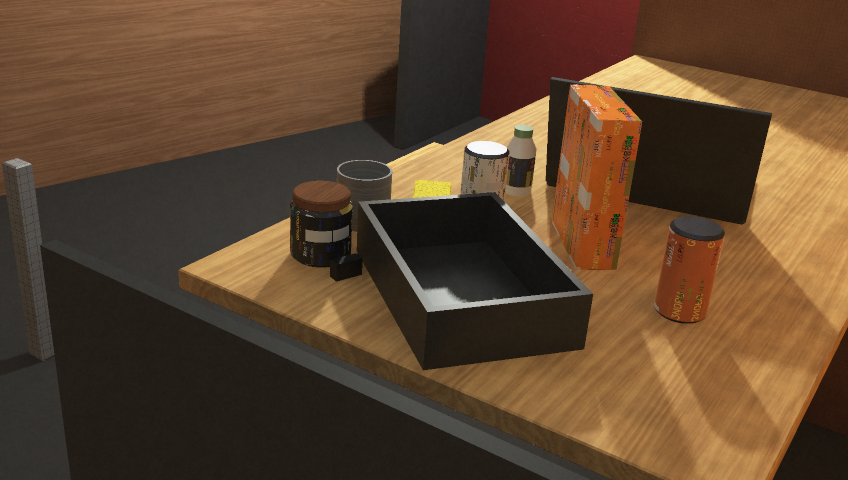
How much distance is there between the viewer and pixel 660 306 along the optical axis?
45.70 inches

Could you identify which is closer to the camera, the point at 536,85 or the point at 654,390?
the point at 654,390

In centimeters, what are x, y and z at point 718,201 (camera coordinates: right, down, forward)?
(45.9, -6.0, 143.3)

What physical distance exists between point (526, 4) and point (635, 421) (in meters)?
3.566

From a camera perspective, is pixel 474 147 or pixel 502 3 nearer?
pixel 474 147

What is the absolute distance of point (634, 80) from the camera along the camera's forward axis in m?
2.176

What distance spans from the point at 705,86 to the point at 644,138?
852 millimetres

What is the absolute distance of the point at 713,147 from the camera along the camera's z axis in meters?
1.373

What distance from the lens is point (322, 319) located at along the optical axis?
1107 mm

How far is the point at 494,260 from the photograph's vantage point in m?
1.271

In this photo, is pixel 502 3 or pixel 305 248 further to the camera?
pixel 502 3

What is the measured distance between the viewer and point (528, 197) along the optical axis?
149.0cm

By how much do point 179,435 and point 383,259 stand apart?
322 mm

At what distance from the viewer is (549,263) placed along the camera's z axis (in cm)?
113.0

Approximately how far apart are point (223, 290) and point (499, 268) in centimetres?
36.8

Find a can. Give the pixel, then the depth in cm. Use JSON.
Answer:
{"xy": [689, 269], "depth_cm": 111.7}

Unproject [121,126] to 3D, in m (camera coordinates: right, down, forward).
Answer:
(-1.210, -0.454, 3.679)

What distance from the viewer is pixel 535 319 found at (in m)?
1.041

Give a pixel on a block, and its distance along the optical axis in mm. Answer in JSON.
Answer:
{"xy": [346, 267], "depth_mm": 1195}
